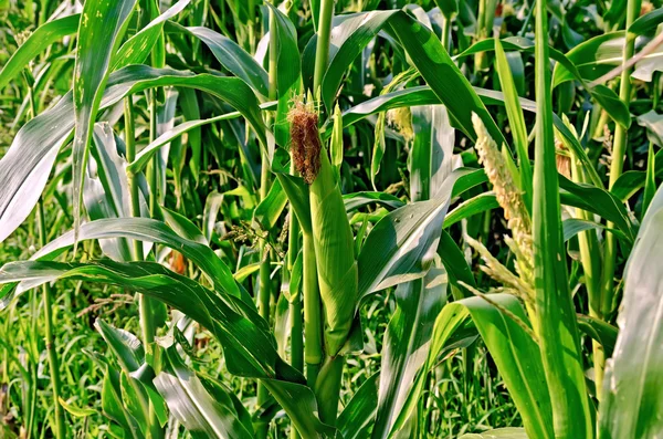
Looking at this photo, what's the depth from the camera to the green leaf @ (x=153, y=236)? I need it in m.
I'd say 1.486m.
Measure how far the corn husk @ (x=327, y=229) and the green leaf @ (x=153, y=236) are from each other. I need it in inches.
It's about 10.1in.
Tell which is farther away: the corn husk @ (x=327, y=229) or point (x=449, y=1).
Point (x=449, y=1) is deeper.
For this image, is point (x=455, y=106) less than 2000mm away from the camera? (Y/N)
Y
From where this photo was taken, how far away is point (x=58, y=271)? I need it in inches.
About 54.3in from the camera.
